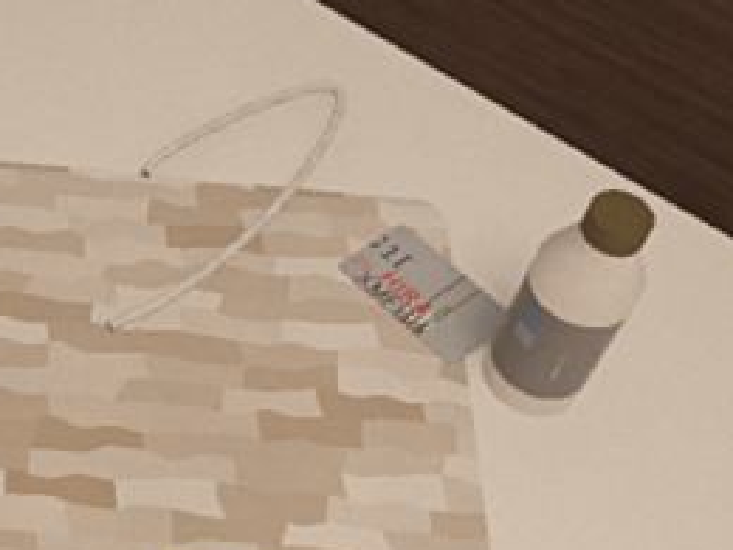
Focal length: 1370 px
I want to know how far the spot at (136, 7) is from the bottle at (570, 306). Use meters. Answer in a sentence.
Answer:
My estimate is 0.362 meters.
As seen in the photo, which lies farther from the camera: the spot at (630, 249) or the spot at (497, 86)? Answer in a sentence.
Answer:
The spot at (497, 86), it's more distant.
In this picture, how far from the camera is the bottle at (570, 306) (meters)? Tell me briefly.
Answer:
About 0.669 meters.
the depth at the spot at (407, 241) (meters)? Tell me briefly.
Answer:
0.790 meters.
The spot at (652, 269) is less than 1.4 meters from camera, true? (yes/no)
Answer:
yes
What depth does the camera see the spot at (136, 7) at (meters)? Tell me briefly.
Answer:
Maybe 0.871 meters.
